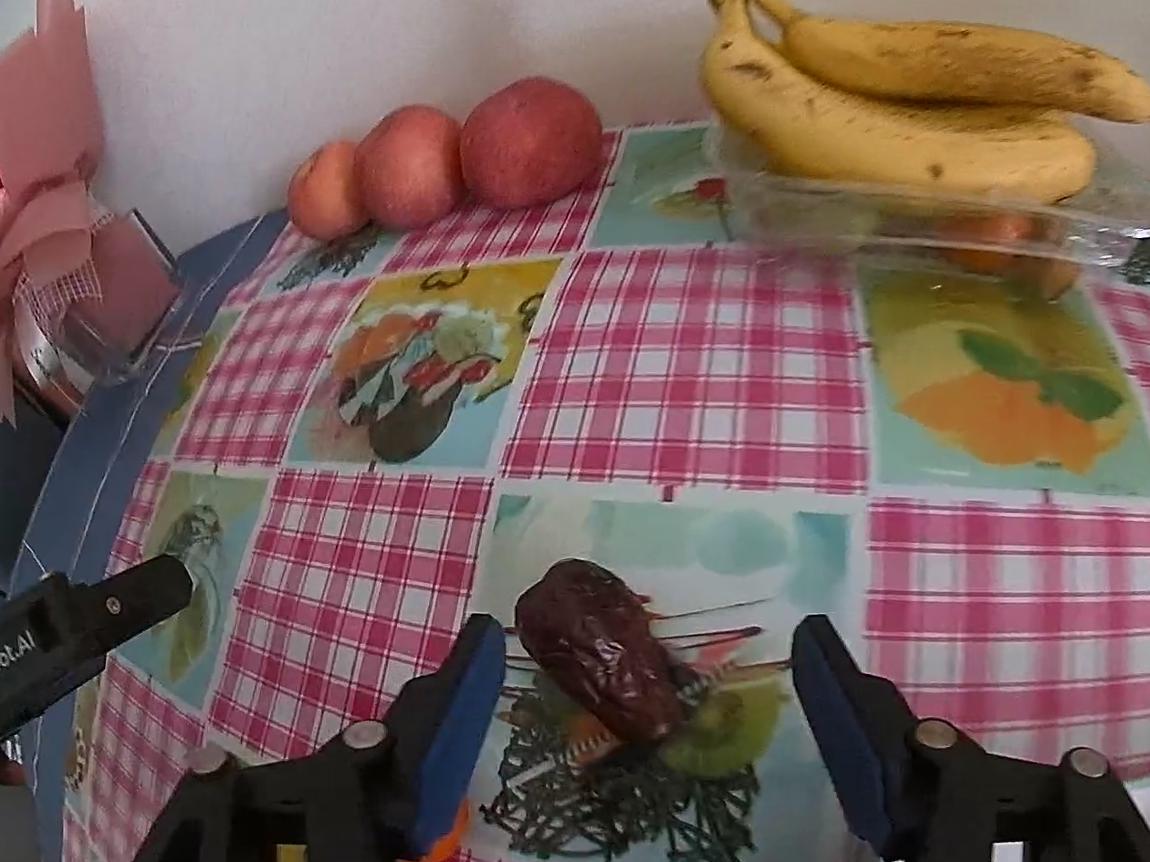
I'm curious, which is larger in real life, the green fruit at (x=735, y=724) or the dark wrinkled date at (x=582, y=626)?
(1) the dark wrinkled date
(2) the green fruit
(1) the dark wrinkled date
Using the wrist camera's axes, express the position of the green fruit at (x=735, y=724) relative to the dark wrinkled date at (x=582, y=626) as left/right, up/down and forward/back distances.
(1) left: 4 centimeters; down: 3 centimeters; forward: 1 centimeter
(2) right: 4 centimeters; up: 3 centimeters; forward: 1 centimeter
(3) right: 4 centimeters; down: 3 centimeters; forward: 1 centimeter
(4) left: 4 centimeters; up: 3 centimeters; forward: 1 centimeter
(3) right: 4 centimeters; down: 3 centimeters; forward: 1 centimeter
